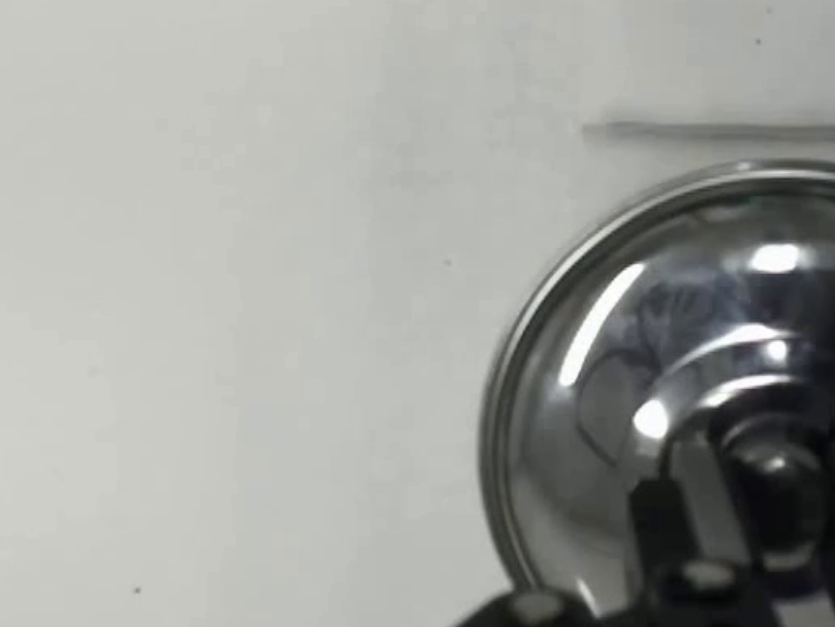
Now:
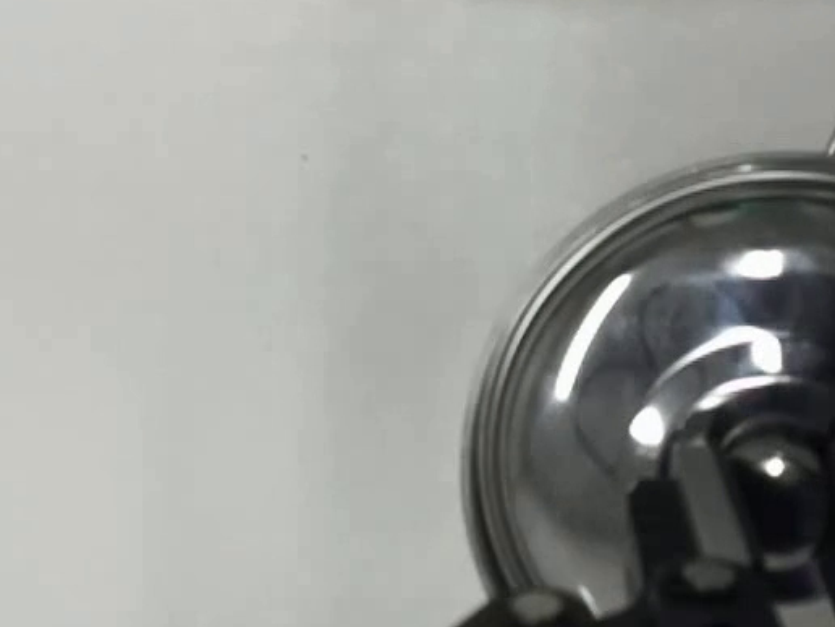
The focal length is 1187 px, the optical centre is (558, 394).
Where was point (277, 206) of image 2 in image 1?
[424, 305]
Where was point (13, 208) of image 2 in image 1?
[203, 296]
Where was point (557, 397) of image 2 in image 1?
moved
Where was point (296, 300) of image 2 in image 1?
[437, 380]
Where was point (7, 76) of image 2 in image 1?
[202, 191]
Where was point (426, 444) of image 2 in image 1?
hidden
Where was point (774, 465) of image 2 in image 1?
moved
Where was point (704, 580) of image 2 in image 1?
on the gripper
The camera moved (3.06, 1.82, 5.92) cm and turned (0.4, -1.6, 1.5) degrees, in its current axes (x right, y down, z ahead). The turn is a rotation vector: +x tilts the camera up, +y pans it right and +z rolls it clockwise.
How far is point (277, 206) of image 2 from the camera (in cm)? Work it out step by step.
In image 1: (424, 305)
Lens distortion: small
Corrected for the turn = (424, 305) rotated by (-0.4, 1.6, -1.5) degrees = (455, 317)
Disparity in x = 455 - 277 = 178 px
Pixels from centre = 455 - 558 = -103 px
Depth = (focal length · move right - pixels from centre · move ahead) / disparity = (1187 · 3.06 - (-103) · 5.92) / 178 = (3632.22 - (-609.76)) / 178 = 4241.98 / 178 = 23.8 cm
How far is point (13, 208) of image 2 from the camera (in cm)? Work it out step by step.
In image 1: (203, 296)
Lens distortion: small
Corrected for the turn = (203, 296) rotated by (-0.4, 1.6, -1.5) degrees = (237, 314)
Disparity in x = 237 - 13 = 224 px
Pixels from centre = 237 - 558 = -321 px
Depth = (focal length · move right - pixels from centre · move ahead) / disparity = (1187 · 3.06 - (-321) · 5.92) / 224 = (3632.22 - (-1900.32)) / 224 = 5532.54 / 224 = 24.7 cm
